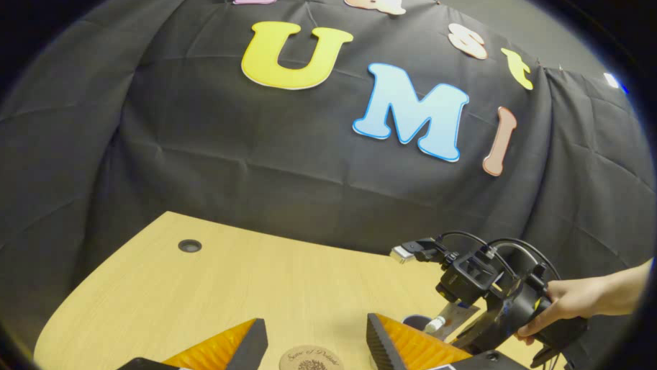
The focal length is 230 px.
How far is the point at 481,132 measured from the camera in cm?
74.0

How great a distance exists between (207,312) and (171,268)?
0.155 meters

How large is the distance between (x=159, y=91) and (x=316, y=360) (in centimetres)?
99.6

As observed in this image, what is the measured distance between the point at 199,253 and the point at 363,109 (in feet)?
2.215

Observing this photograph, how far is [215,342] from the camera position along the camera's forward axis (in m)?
0.084

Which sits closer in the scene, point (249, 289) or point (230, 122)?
point (249, 289)

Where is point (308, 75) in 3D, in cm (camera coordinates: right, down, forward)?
(-6.0, -41.3, 68.3)

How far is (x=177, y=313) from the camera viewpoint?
0.268 meters

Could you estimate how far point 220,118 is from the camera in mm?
668

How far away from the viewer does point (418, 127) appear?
73.7 centimetres

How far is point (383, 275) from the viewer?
2.017 feet

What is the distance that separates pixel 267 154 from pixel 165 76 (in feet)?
1.802

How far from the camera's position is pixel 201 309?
300 mm

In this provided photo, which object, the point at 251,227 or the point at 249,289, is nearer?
the point at 249,289

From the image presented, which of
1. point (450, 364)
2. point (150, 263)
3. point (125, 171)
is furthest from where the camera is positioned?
point (125, 171)

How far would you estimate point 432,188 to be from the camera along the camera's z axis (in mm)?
783

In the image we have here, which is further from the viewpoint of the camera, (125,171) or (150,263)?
(125,171)

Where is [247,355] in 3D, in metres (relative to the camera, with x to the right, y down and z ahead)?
(-0.042, 0.098, 0.082)

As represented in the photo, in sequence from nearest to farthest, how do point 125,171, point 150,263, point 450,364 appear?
1. point 450,364
2. point 150,263
3. point 125,171

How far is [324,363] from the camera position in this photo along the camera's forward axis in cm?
25.7

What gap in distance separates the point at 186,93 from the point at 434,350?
902 millimetres

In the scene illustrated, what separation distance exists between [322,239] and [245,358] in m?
0.720

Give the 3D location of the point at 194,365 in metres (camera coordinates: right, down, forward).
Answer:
(-0.061, 0.090, 0.059)
